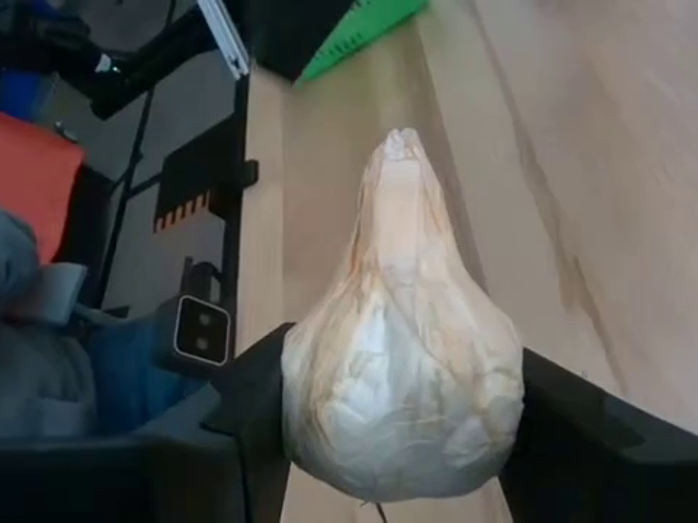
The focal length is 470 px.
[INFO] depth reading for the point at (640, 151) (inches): 10
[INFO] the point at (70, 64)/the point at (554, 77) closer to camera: point at (554, 77)
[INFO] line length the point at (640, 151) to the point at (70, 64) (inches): 26
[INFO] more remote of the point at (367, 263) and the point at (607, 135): point at (607, 135)
